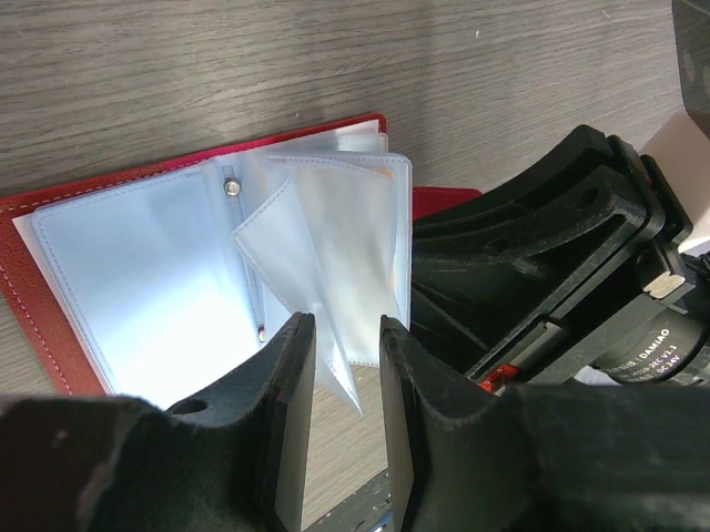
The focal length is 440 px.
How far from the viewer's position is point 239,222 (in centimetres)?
17.8

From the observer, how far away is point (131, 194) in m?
0.145

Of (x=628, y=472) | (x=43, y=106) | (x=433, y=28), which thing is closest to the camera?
(x=628, y=472)

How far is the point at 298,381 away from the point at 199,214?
9.6 centimetres

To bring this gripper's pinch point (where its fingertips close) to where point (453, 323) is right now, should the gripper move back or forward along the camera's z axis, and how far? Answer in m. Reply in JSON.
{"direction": "forward", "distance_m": 0.028}

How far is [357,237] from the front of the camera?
0.159 meters

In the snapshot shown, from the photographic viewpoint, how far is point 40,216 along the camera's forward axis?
134mm

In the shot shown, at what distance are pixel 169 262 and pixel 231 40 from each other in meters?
0.084

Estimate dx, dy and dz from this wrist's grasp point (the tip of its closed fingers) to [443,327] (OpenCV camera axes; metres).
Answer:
(0.040, 0.007, 0.035)

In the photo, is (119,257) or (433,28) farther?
(433,28)

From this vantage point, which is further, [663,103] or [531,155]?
[663,103]

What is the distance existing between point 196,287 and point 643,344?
0.172 m

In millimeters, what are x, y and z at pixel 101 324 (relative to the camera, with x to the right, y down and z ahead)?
(-94, 21, 160)

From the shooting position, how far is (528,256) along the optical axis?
15.1 cm

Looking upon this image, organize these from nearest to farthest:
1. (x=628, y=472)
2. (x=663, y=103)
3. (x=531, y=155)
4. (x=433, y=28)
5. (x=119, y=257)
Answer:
1. (x=628, y=472)
2. (x=119, y=257)
3. (x=433, y=28)
4. (x=531, y=155)
5. (x=663, y=103)

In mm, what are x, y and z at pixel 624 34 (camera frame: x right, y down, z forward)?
(193, -168, 310)

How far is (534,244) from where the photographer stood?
142 mm

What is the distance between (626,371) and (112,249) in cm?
19.5

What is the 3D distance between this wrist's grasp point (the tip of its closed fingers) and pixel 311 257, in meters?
0.029

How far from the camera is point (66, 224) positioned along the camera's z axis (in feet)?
0.449

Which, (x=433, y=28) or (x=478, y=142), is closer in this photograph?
(x=433, y=28)

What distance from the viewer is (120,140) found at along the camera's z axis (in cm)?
14.2

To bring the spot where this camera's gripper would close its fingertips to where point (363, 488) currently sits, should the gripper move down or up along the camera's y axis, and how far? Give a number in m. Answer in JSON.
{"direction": "down", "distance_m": 0.146}

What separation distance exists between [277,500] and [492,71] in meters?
0.241

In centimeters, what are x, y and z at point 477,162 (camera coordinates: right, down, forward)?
(7.3, -6.4, 26.2)

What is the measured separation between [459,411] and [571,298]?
0.099 m

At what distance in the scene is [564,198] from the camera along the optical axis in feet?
0.475
